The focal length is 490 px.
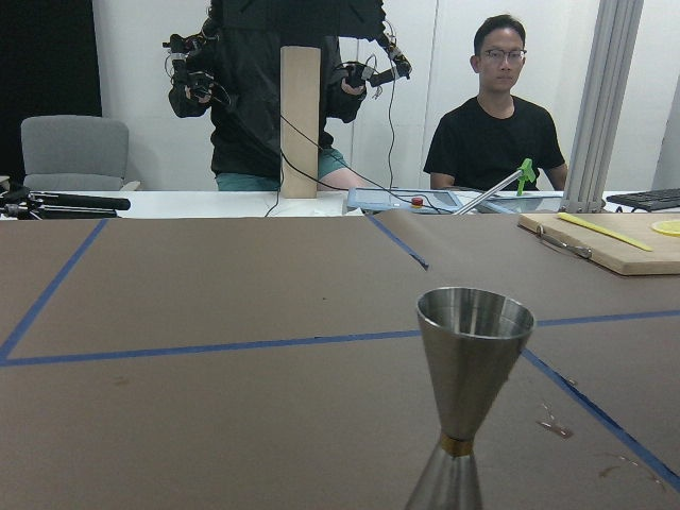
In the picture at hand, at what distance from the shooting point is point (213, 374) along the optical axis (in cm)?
36.0

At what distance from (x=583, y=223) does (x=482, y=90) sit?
1302mm

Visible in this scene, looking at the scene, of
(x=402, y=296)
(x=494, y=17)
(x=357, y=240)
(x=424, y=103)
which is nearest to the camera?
(x=402, y=296)

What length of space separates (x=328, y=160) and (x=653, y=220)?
1.110m

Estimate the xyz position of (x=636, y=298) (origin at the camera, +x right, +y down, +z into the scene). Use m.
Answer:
(0.321, 0.044, 0.535)

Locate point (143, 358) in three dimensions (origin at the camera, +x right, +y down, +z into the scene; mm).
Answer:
(-150, 77, 376)

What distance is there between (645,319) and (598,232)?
0.260m

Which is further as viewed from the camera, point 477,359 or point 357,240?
point 357,240

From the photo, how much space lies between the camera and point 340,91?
1644 mm

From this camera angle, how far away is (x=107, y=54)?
7.389 ft

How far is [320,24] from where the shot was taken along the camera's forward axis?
4.150 feet

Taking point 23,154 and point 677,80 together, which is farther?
point 677,80

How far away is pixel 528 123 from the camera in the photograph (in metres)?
1.916

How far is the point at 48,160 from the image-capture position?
7.017 ft

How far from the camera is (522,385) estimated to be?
0.365 meters

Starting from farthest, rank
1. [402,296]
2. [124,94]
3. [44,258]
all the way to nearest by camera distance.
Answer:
[124,94]
[44,258]
[402,296]

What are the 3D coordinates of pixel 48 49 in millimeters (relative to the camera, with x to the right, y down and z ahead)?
(-1252, -893, 2104)

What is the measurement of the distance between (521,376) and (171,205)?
105.9cm

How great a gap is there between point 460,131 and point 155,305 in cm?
166.7

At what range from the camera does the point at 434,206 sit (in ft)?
4.068

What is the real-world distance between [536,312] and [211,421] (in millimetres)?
329

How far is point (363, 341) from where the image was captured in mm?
417

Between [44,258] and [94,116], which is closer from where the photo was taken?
[44,258]
